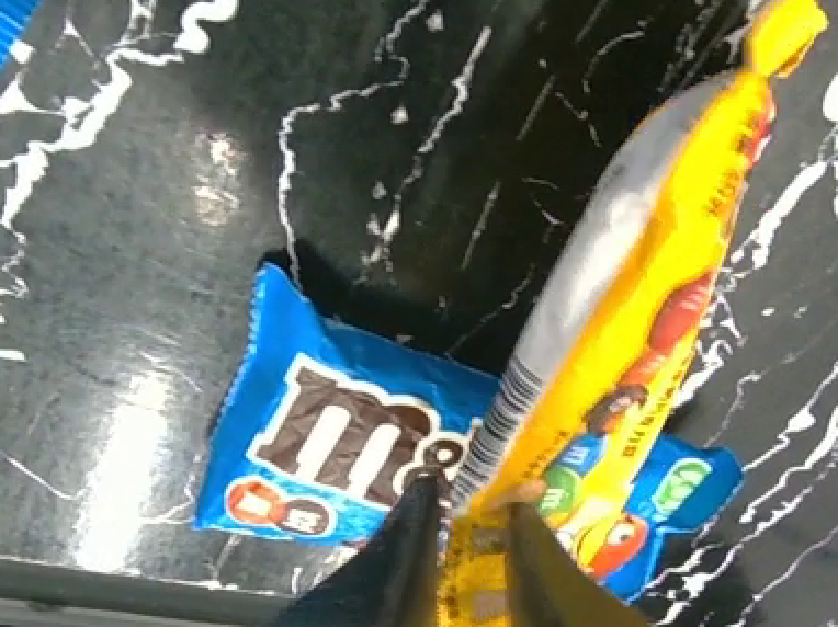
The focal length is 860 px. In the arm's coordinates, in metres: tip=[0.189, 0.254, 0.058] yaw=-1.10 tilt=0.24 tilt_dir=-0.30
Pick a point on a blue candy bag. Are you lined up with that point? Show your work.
Blue candy bag: at (336, 413)
Where the gripper would land: (470, 517)
Error right in the picture ≈ -0.022 m
Error up in the picture ≈ 0.001 m
Picture right, in the arm's axes = (cos(yaw), sin(yaw)) = (cos(-1.10), sin(-1.10)) = (0.454, -0.891)
Picture up, in the arm's axes = (-sin(yaw), cos(yaw)) = (0.891, 0.454)
Move = error right × picture right + error up × picture up = -0.022 × (0.454, -0.891) + 0.001 × (0.891, 0.454) = (-0.009, 0.020) m
Target = tip + move = (0.189, 0.254) + (-0.009, 0.020) = (0.180, 0.274) m
Length of the move = √((-0.009)² + 0.020²) = 0.022 m
Lined up (within 0.02 m)? 0.022 ≥ 0.02, so no
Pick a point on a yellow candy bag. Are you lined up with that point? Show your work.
Yellow candy bag: at (575, 450)
Where the gripper would land: (470, 517)
Error right in the picture ≈ 0.016 m
Error up in the picture ≈ 0.016 m
Picture right, in the arm's axes = (cos(yaw), sin(yaw)) = (cos(-1.10), sin(-1.10)) = (0.454, -0.891)
Picture up, in the arm's axes = (-sin(yaw), cos(yaw)) = (0.891, 0.454)
Move = error right × picture right + error up × picture up = 0.016 × (0.454, -0.891) + 0.016 × (0.891, 0.454) = (0.022, -0.007) m
Target = tip + move = (0.189, 0.254) + (0.022, -0.007) = (0.211, 0.247) m
Length of the move = √(0.022² + (-0.007)²) = 0.023 m
Lined up (within 0.02 m)? 0.023 ≥ 0.02, so no
